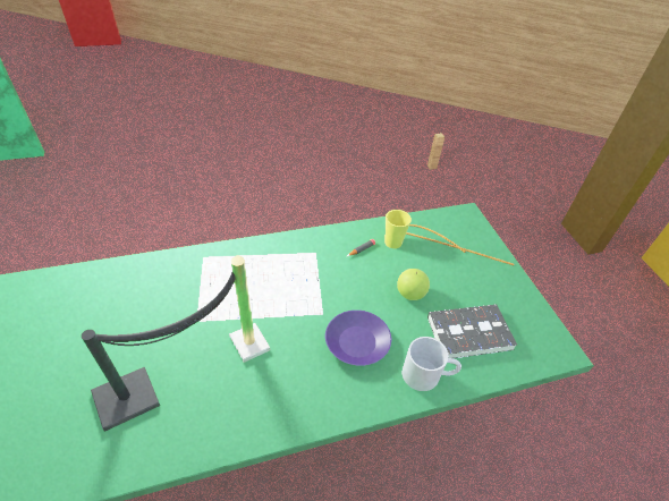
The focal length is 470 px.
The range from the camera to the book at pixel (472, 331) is 110 cm.
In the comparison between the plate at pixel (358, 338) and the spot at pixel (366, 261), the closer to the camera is the plate at pixel (358, 338).
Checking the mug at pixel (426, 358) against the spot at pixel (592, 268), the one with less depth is the mug at pixel (426, 358).
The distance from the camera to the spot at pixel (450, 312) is 114 cm.
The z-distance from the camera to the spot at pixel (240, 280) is 90 cm.
